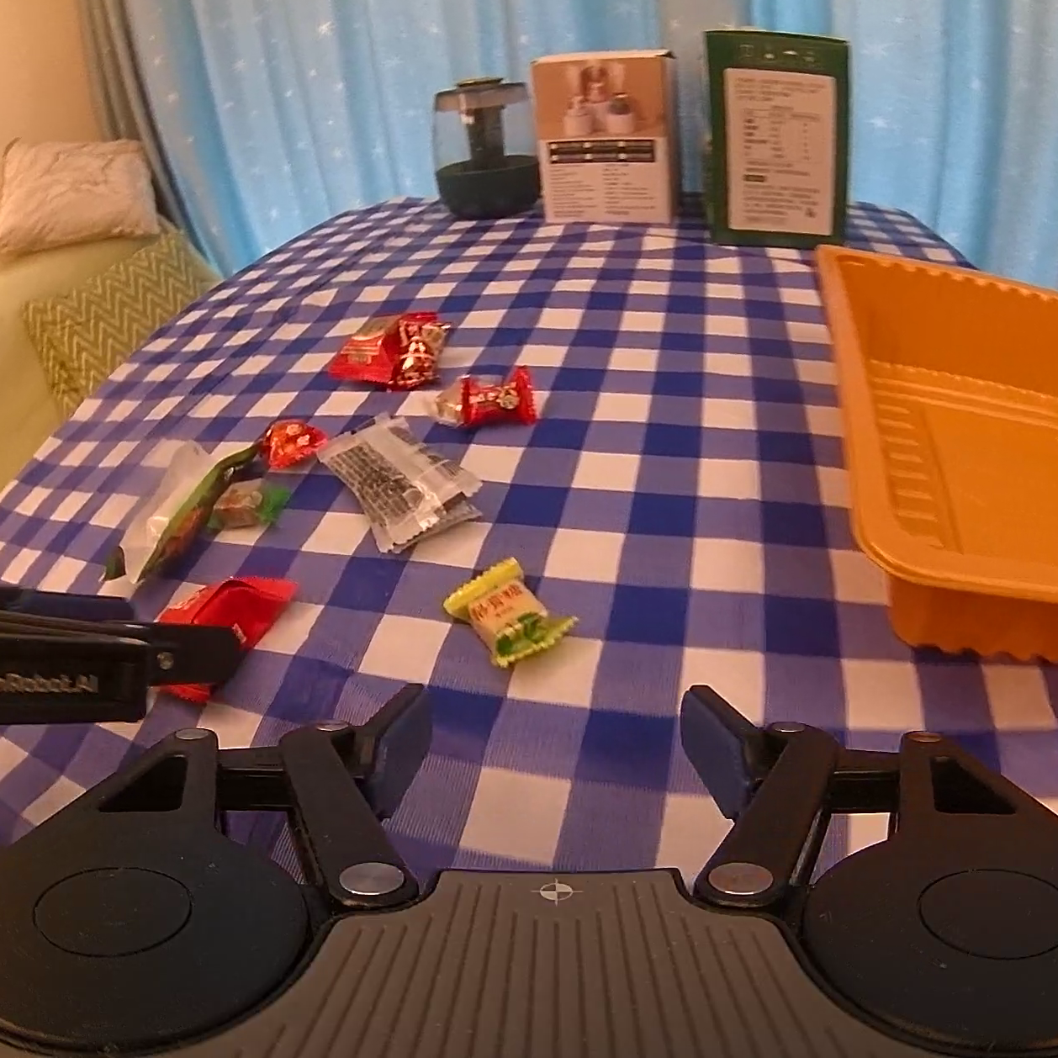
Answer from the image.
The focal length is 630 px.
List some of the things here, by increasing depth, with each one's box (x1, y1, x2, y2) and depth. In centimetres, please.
yellow candy wrapper: [444, 558, 577, 667]; 20.8 cm
red candy wrapper: [158, 576, 297, 702]; 22.5 cm
silver plastic packet: [318, 414, 481, 553]; 25.4 cm
green candy wrapper: [209, 479, 290, 531]; 27.4 cm
red candy wrapper: [260, 420, 327, 470]; 30.2 cm
red candy wrapper: [460, 365, 537, 427]; 30.8 cm
red candy wrapper: [327, 311, 448, 389]; 36.3 cm
green cardboard box: [703, 29, 849, 248]; 43.6 cm
brown cardboard box: [532, 50, 679, 223]; 50.9 cm
dark plastic container: [434, 78, 541, 220]; 62.0 cm
green patterned pillow: [23, 230, 218, 416]; 93.9 cm

